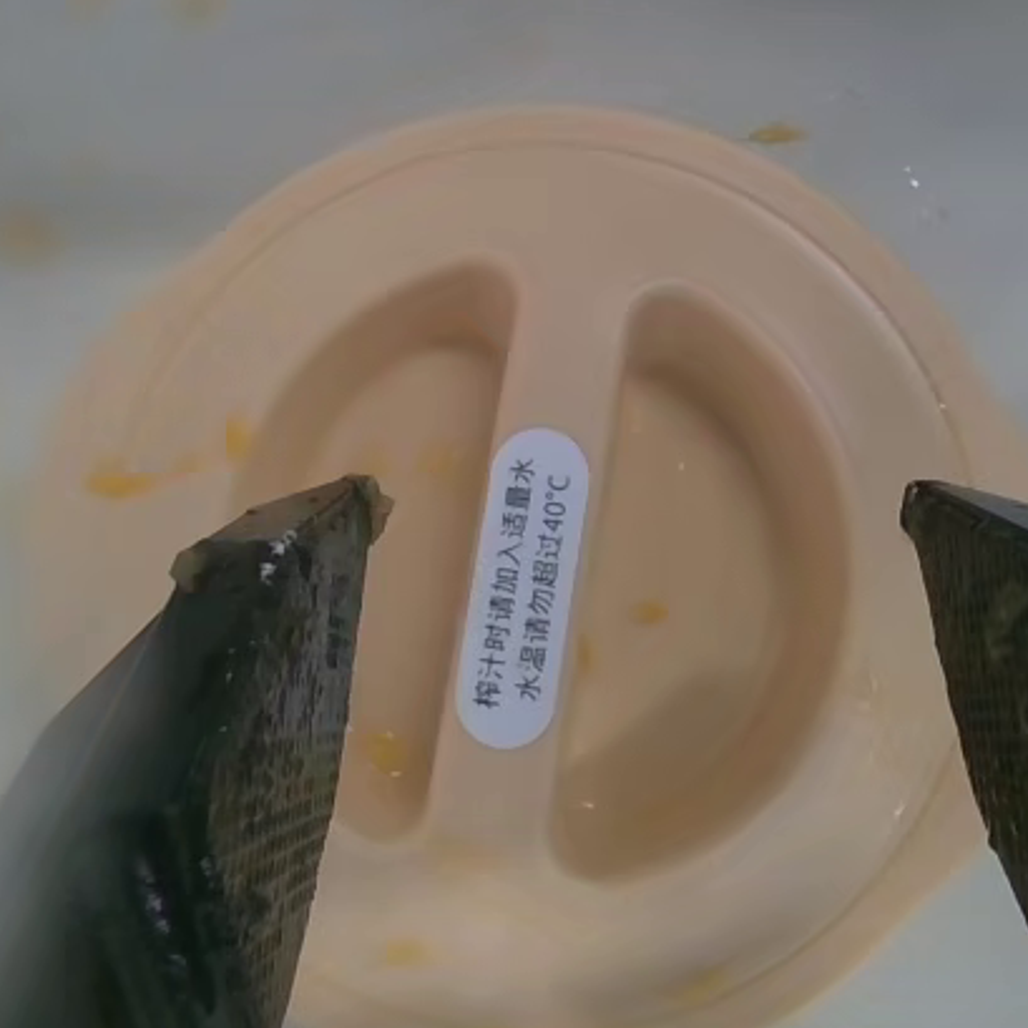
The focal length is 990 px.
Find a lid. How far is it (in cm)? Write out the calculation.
Position in the image: (514, 581)
Endpoints: (285, 184), (834, 978)
Size in pixels = sqrt((834 - 285)^2 + (978 - 184)^2) = 965 px
True size: about 13.1 cm
Distance = focal length * true size / size in pixels = 990 * 13.1 / 965 = 13.4 cm
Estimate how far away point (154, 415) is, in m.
0.14
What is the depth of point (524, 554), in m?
0.13
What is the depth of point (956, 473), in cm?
13.4
